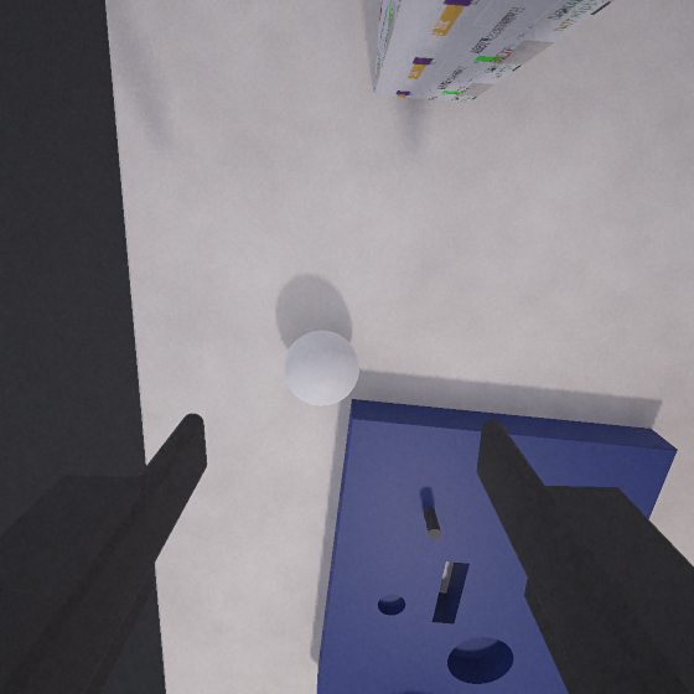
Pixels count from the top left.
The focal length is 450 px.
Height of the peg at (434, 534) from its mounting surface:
0.7 in
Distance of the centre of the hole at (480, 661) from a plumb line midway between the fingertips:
9.0 in
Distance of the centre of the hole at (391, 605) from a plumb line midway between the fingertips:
6.5 in
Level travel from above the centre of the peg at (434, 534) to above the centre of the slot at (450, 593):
2.5 in
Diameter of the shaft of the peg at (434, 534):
0.3 in
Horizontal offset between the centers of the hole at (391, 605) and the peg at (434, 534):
2.9 in
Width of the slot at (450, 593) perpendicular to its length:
0.6 in
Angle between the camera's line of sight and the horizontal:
71 deg
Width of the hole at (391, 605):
0.7 in
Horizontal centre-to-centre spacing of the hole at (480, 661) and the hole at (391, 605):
3.0 in
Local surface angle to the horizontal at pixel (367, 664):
0 deg
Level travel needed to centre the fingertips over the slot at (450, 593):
6.5 in
